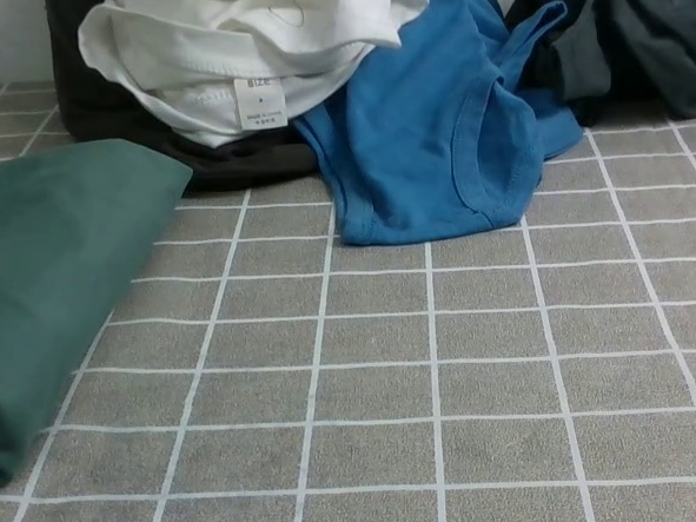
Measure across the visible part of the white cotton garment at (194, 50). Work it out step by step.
True size ≈ 16.4 cm
Opposite edges: (81, 50), (370, 50)
Size in pixels = 370 - 81 = 289 px
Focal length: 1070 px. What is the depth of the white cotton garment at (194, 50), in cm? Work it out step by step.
Depth = focal length · true size / size in pixels = 1070 · 16.4 / 289 = 60.7 cm
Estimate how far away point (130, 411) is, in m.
0.421
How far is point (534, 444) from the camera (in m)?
0.392
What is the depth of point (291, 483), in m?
0.380
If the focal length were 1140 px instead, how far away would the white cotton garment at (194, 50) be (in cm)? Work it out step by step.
Depth = focal length · true size / size in pixels = 1140 · 16.4 / 289 = 64.7 cm
